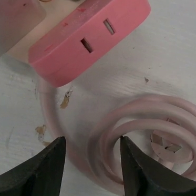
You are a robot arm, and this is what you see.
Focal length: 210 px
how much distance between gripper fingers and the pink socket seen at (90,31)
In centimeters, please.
8.3
